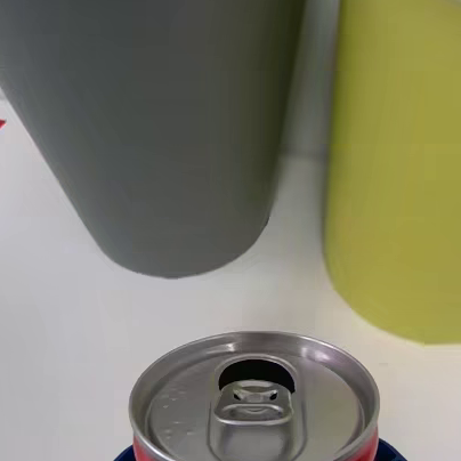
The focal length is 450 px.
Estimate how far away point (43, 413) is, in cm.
28.5
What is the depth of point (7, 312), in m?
0.33
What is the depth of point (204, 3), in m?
0.17
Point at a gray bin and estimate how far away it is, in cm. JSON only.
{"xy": [158, 97], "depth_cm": 20.5}
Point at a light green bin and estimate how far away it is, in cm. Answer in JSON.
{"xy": [433, 154], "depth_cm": 18.3}
